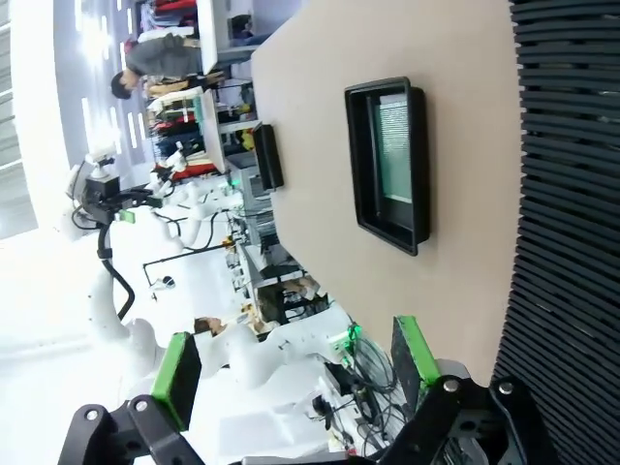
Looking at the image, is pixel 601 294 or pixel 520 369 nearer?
pixel 601 294

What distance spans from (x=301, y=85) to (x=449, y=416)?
25.58 inches

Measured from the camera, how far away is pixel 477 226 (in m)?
0.309

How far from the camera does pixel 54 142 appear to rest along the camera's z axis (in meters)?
3.204

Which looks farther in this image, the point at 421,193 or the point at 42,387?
the point at 42,387

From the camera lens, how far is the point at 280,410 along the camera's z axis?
4.445 ft

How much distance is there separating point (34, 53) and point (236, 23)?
251.5cm

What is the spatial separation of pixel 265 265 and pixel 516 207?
2.957 metres

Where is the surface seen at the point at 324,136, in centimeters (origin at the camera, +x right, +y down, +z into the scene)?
(2.3, -18.2, 59.9)

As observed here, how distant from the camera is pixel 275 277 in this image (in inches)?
110.64

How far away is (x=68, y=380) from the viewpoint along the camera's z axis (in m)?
3.396

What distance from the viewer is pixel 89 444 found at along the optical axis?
0.070 m

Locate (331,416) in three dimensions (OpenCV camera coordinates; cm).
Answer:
(8.0, 68.3, 124.2)

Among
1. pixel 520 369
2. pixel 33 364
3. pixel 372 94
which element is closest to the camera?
pixel 520 369

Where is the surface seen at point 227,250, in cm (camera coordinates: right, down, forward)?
(-70.1, 9.0, 287.6)

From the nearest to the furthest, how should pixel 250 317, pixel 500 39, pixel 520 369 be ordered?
pixel 500 39 → pixel 520 369 → pixel 250 317

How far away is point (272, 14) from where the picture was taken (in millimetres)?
2992

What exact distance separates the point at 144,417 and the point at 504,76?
1.014 feet

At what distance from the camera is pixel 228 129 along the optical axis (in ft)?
7.864

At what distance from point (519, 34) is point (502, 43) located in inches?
1.55

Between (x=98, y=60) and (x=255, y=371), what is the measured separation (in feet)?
19.882

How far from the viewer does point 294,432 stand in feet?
3.858

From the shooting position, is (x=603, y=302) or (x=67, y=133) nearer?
(x=603, y=302)
